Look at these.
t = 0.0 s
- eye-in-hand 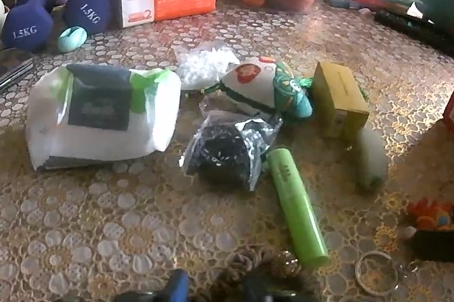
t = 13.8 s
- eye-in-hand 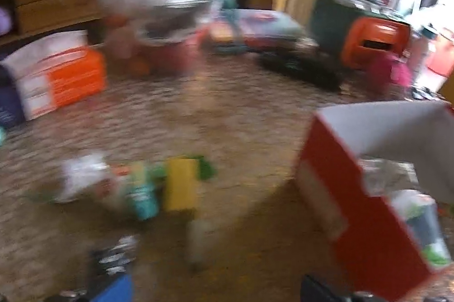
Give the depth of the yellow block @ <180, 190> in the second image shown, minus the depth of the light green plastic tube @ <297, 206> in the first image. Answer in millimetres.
163 mm
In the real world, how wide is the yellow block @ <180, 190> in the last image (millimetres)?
38 mm
